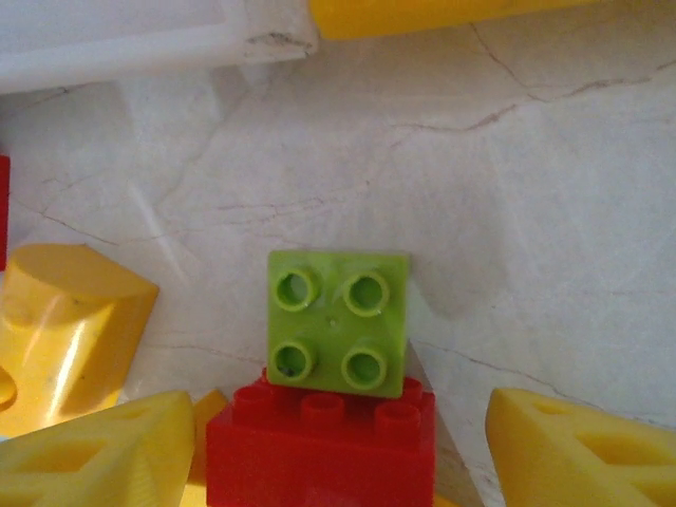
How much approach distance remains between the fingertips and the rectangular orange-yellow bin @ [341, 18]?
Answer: 1.7 cm
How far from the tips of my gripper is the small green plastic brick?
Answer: 2.5 cm
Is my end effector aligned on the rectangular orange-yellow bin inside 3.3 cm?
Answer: no
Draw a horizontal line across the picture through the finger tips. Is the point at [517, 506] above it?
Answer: no
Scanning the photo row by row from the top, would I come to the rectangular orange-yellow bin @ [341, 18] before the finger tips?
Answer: yes
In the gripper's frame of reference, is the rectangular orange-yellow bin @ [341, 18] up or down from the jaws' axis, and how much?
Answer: 7.8 cm up
